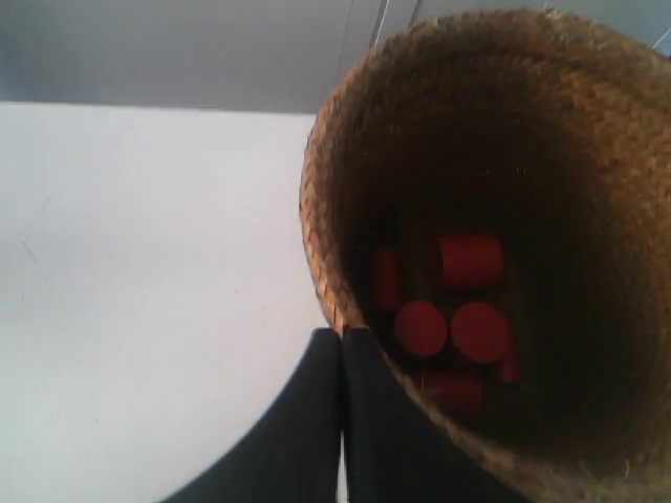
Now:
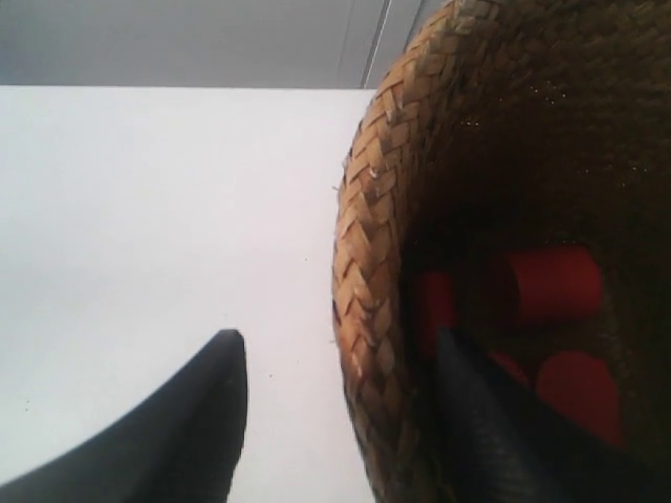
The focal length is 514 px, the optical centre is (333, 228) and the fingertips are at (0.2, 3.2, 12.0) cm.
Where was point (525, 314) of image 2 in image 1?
[447, 277]
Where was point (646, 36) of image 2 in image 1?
[498, 76]
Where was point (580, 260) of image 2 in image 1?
[489, 241]
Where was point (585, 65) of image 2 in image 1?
[465, 93]
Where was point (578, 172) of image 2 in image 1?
[481, 173]
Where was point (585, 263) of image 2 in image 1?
[492, 243]
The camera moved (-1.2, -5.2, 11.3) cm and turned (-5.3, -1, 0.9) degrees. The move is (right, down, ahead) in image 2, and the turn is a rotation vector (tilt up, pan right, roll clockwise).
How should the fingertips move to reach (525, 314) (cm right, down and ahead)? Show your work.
Match in image 1: (447, 277)
Lens distortion: small
Without the rotation = (447, 277) rotated by (5.3, 1, -0.9) degrees = (456, 228)
Disparity in y = 228 - 314 = -86 px
Pixels from centre = 228 - 228 = 0 px
Depth = (focal length × move down - pixels from centre × move ahead) / disparity = (514 × (-5.2) - 0 × 11.3) / (-86) = (-2672.8 - 0) / (-86) = -2672.8 / (-86) = 31.1 cm
Right of the camera = (x - centre x) × depth / focal length = (525 - 333) × 31.1 / 514 = 11.6 cm
Down from the camera = (y - centre y) × depth / focal length = (314 - 228) × 31.1 / 514 = 5.2 cm
Offset = (right, down, depth) - fingertips = (11.6, 5.2, 31.1) - (0.2, 3.2, 12.0) = (11.4, 2.0, 19.1) cm
Is that point where the fingertips would close? no
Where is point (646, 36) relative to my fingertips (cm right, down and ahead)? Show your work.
Match in image 1: (498, 76)
Lens distortion: small
Without the rotation = (498, 76) rotated by (5.3, 1, -0.9) degrees = (511, 19)
Disparity in x = 511 - 646 = -135 px
Pixels from centre = 511 - 333 = 178 px
Depth = (focal length × move right - pixels from centre × move ahead) / disparity = (514 × (-1.2) - 178 × 11.3) / (-135) = (-616.8 - 2011.4) / (-135) = -2628.2 / (-135) = 19.5 cm
Right of the camera ≈ 11.7 cm
Down from the camera ≈ -7.2 cm
Offset = (right, down, depth) - fingertips = (11.7, -7.2, 19.5) - (0.2, 3.2, 12.0) = (11.5, -10.4, 7.5) cm
Is that point where the fingertips would close? no
